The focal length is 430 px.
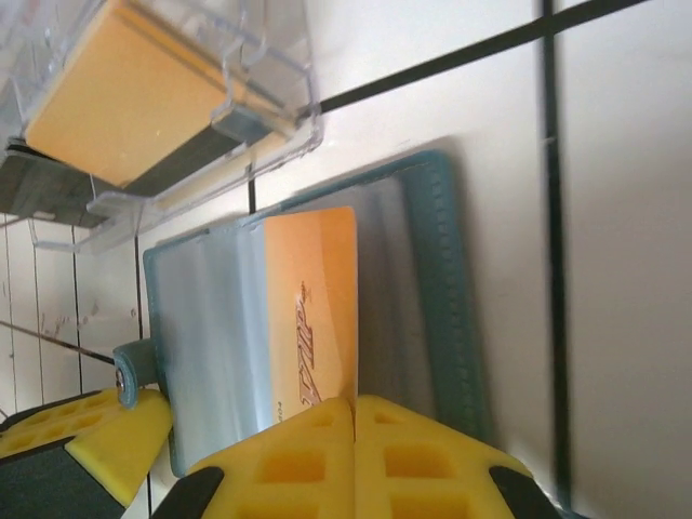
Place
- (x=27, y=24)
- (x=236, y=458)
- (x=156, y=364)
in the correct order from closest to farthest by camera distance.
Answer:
(x=236, y=458) < (x=27, y=24) < (x=156, y=364)

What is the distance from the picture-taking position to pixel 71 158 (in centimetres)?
15.5

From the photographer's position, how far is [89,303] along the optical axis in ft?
0.88

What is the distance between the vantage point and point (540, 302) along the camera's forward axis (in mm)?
88

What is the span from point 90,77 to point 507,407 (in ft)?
0.44

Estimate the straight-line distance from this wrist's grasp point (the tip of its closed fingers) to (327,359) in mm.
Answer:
16

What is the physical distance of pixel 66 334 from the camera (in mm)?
301

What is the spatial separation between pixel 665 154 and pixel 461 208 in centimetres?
3.9

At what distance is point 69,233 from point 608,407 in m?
0.32

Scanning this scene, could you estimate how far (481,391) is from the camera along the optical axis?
0.10 metres

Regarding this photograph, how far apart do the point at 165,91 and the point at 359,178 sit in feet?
0.19

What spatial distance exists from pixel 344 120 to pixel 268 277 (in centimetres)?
4.9

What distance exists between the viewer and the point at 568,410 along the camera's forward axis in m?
0.09

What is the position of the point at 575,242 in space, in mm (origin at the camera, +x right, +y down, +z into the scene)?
(45, -4, 83)

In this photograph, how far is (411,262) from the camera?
10.8 centimetres

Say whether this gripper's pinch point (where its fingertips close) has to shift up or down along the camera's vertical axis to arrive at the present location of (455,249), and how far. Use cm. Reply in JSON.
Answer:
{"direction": "up", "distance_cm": 3.8}

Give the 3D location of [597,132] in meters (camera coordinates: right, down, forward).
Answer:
(0.047, -0.025, 0.080)

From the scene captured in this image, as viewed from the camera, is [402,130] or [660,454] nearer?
[660,454]

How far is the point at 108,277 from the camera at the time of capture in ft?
0.80

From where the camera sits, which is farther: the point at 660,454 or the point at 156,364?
the point at 156,364

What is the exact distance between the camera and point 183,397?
17.6 centimetres

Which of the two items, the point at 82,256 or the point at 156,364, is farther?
the point at 82,256

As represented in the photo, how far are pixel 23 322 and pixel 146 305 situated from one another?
264 mm

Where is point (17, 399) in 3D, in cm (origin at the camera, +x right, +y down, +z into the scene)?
(-32.1, 13.3, 41.4)

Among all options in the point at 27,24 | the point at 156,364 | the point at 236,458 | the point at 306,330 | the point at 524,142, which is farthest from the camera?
the point at 156,364

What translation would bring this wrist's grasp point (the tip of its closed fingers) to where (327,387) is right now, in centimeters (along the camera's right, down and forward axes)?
(-0.7, -0.5, 1.0)

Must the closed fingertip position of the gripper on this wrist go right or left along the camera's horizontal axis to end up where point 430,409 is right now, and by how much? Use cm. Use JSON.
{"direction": "right", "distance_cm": 1.9}
